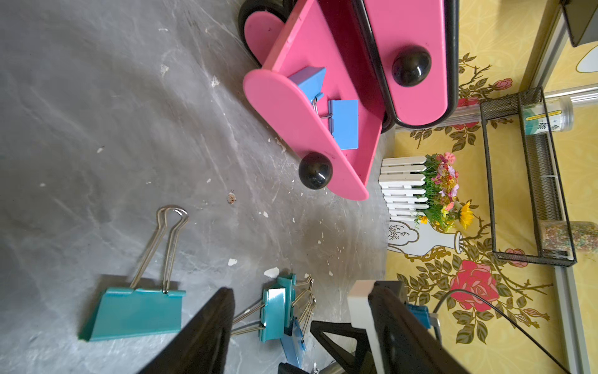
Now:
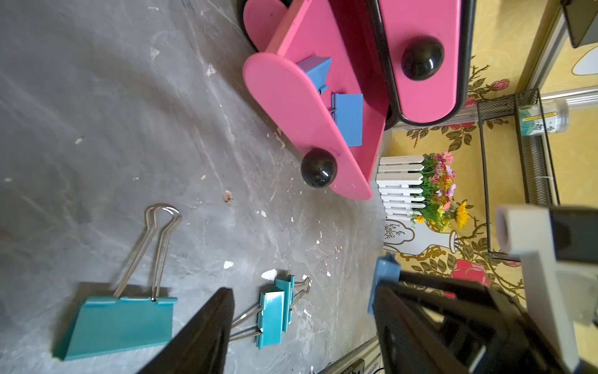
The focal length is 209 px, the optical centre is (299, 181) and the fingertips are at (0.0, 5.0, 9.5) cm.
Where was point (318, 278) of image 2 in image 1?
[320, 277]
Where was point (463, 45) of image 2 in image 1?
[450, 52]
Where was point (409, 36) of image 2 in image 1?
[398, 45]
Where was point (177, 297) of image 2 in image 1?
[186, 290]
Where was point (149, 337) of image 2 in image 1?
[161, 325]
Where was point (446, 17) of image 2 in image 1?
[431, 27]
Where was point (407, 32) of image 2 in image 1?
[396, 42]
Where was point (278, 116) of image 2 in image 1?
[276, 124]
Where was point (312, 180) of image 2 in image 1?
[309, 182]
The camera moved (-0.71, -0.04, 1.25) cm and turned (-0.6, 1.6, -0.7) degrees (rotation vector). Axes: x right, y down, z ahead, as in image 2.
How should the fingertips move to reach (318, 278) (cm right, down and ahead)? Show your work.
In image 1: (320, 277)
Lens distortion: small
Without the rotation = (320, 277) rotated by (0.6, -1.6, 0.7) degrees = (313, 274)
Shift in x = 313 - 318 = -5 px, too small to triangulate
Estimated depth ≈ 33.5 cm
Right of the camera ≈ 3.0 cm
Down from the camera ≈ 14.5 cm
Offset = (right, down, depth) - fingertips = (3.0, 14.5, 33.5) - (0.0, 5.0, 9.5) = (3.0, 9.5, 24.0) cm
Would the fingertips close on that exact spot? no
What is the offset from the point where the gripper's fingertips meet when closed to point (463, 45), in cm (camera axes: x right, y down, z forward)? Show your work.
In image 1: (450, 52)
Lens distortion: small
Without the rotation = (450, 52) rotated by (0.6, -1.6, 0.7) degrees = (444, 53)
Shift in x = 444 - 463 = -19 px
Pixels from centre = 444 - 299 = 145 px
Depth = (focal length × move right - pixels from centre × move ahead) / shift = (209 × (-0.71) - 145 × 1.25) / (-19) = (-148.39 - 181.25) / (-19) = -329.64 / (-19) = 17.3 cm
Right of the camera ≈ 13.6 cm
Down from the camera ≈ -10.6 cm
Offset = (right, down, depth) - fingertips = (13.6, -10.6, 17.3) - (0.0, 5.0, 9.5) = (13.6, -15.6, 7.8) cm
Would the fingertips close on that exact spot? no
